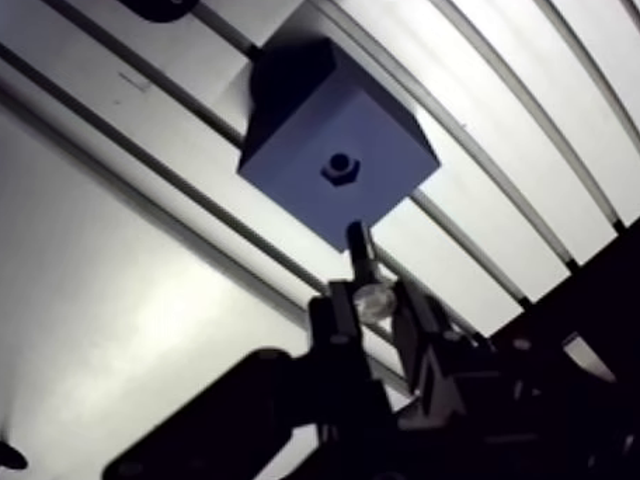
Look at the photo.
Q1. Need depth of the blue block at (302, 111) from the camera. In inches, please. A rough figure will do. Number only.
A1. 10

Q2. Kindly provide the distance between the blue block at (302, 111) and the surface at (138, 343). In inches, please. A rough figure will do. Number only.
A2. 10

Q3. What's the z-distance of the surface at (322, 205) from the camera in inches? A rough figure will do. Number only.
A3. 11

Q4. Tell me how far into the scene the surface at (14, 68) sits, measured from the camera. In inches, please. A rough figure will do. Number only.
A4. 12

